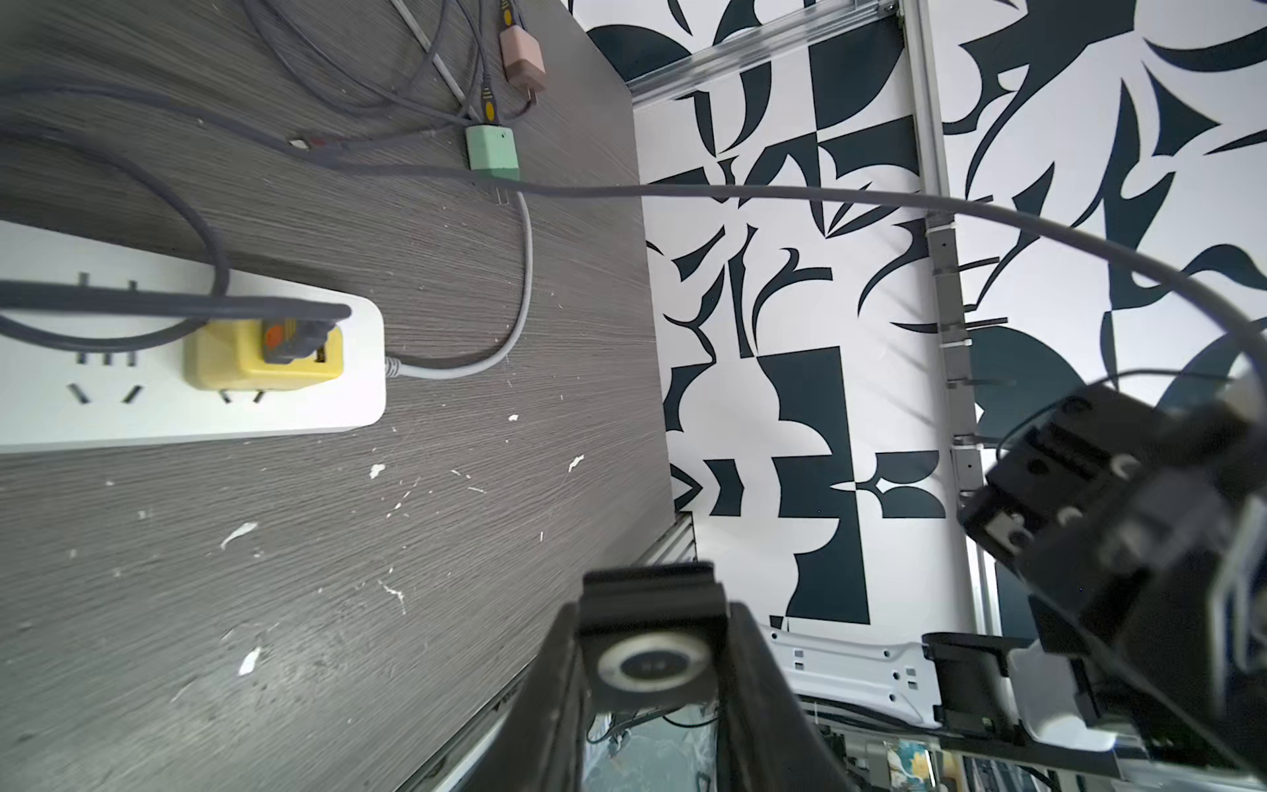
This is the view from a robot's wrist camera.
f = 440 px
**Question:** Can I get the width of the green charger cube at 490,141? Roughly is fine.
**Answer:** Probably around 4 cm.

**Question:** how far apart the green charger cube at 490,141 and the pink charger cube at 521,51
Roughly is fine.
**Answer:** Looks like 13 cm.

